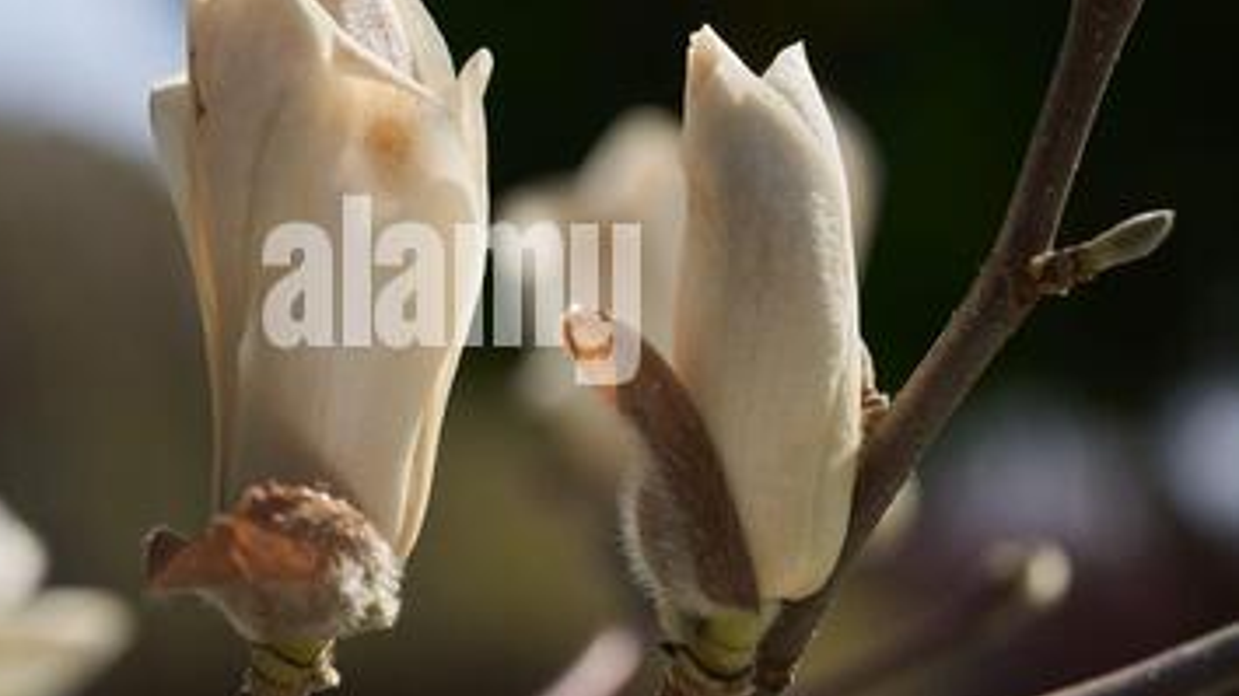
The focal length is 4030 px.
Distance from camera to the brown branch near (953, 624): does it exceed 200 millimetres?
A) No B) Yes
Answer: B
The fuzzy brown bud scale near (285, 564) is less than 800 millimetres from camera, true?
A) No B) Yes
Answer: B
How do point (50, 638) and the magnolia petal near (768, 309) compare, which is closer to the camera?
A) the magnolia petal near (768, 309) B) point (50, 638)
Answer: A
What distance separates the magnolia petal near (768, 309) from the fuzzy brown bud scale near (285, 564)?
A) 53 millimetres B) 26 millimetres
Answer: A
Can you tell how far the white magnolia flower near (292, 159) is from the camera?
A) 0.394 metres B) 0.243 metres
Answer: A
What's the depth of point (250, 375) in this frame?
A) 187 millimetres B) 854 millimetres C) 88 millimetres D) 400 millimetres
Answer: D
